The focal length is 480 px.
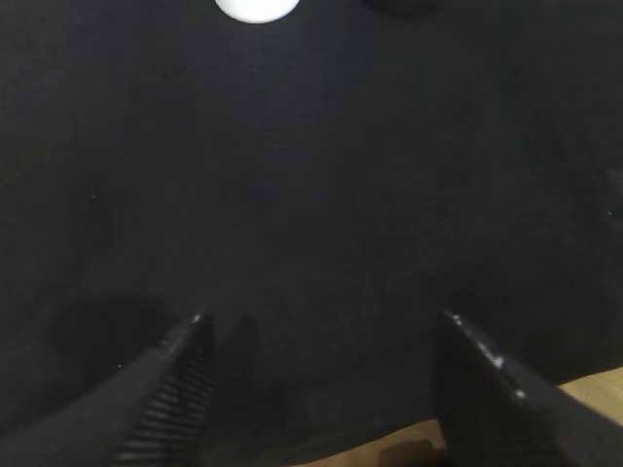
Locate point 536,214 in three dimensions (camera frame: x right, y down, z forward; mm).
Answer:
(169, -2, 362)

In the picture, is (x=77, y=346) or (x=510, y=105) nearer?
(x=77, y=346)

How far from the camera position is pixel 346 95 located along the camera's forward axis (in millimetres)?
413

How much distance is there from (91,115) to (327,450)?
0.314 meters

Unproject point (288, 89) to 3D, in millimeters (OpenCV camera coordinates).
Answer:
(-20, -110, 415)

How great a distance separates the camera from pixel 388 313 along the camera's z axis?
0.326 m

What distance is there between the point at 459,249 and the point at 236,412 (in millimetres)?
189

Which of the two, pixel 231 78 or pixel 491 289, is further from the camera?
pixel 231 78

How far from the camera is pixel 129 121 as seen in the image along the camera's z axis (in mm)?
396

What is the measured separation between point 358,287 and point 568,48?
306 mm

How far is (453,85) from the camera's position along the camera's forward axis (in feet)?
1.376

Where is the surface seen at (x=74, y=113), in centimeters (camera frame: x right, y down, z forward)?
(-19.6, -8.6, 39.9)

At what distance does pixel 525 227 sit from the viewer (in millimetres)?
358

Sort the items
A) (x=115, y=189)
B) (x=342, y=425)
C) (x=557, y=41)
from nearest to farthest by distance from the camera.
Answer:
(x=342, y=425), (x=115, y=189), (x=557, y=41)

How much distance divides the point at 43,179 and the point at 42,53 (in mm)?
139

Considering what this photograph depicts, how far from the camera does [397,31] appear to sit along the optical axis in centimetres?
45.0

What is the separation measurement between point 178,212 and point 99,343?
10.4 centimetres

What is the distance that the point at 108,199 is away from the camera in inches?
14.19

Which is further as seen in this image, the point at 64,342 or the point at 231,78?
the point at 231,78

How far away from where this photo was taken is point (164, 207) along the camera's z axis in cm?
35.8

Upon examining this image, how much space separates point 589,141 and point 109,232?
0.382 metres

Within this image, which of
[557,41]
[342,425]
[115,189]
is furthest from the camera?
[557,41]

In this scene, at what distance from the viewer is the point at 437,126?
0.398 metres
